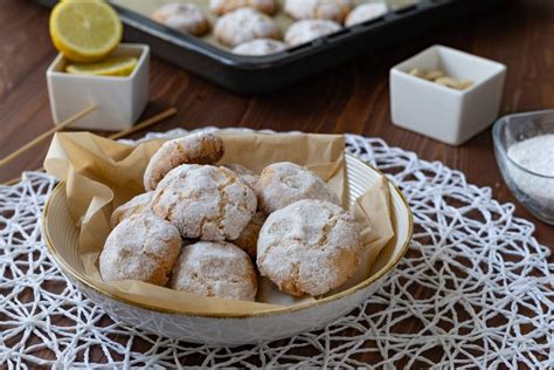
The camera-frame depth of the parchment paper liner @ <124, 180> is 0.734m.
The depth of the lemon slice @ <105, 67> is 0.894m.
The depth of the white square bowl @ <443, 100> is 0.858m.
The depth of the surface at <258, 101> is 0.925m.
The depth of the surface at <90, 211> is 0.692m.
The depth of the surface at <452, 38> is 1.048m.
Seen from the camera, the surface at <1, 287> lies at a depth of 0.696m.
